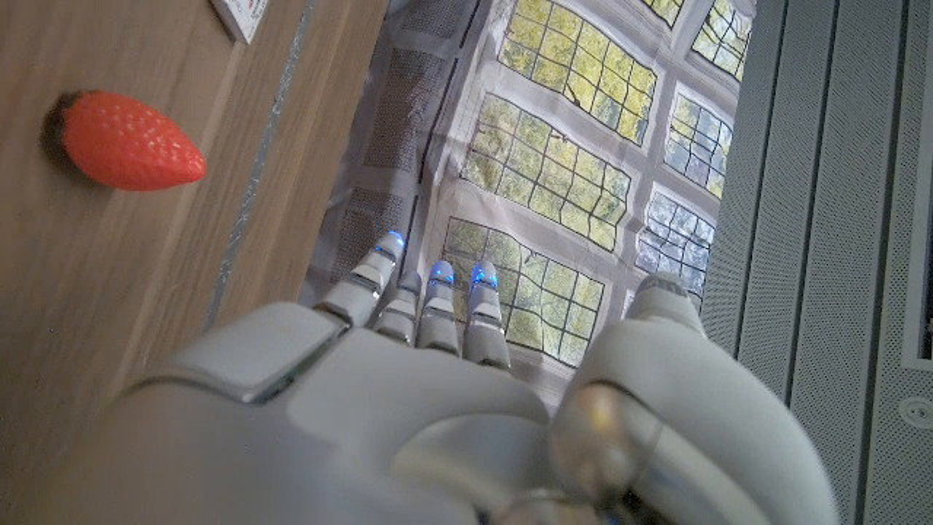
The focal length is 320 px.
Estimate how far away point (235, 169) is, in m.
0.28
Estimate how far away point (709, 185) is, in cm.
75.0
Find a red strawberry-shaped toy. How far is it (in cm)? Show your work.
Position in the image: (130, 142)
Edge pixels: (106, 185), (146, 105)
Size in the image = √((146 - 106)² + (185 - 105)²) = 89 px
Real size ≈ 4.1 cm
Depth = focal length × real size / size in the image = 320 × 4.1 / 89 = 14.7 cm
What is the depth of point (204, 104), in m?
0.23
